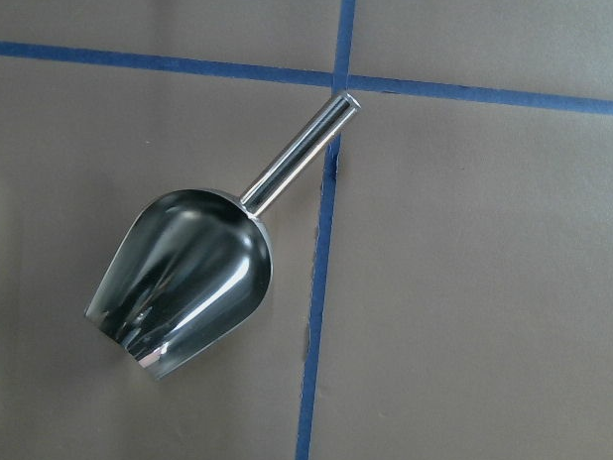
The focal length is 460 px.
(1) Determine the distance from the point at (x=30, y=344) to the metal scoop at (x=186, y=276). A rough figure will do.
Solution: 0.14 meters
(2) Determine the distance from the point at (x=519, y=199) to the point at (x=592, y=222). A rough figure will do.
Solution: 0.06 meters
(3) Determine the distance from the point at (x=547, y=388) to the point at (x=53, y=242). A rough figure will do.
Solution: 0.39 meters
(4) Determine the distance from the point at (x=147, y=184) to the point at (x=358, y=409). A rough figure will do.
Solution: 0.23 meters
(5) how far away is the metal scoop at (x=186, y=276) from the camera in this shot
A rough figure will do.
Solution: 0.31 meters
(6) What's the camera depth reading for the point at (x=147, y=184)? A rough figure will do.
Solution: 0.33 meters
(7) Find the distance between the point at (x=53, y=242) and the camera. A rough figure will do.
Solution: 0.34 meters
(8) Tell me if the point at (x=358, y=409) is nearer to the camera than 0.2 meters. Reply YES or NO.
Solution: NO
